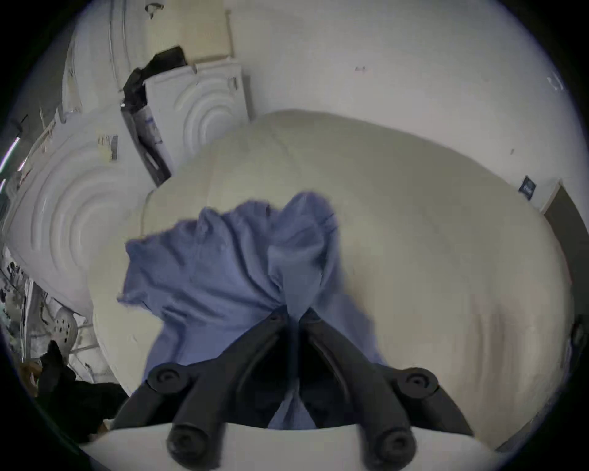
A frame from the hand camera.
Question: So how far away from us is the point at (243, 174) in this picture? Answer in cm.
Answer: 36.4 centimetres

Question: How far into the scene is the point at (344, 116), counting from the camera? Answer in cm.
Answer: 73.5 centimetres

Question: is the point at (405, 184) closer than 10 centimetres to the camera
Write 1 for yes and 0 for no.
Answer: 0

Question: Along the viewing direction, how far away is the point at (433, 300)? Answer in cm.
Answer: 17.4 centimetres

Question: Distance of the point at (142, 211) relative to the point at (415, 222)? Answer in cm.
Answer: 61.4 centimetres

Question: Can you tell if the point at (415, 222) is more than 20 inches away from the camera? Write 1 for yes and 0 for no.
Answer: 0

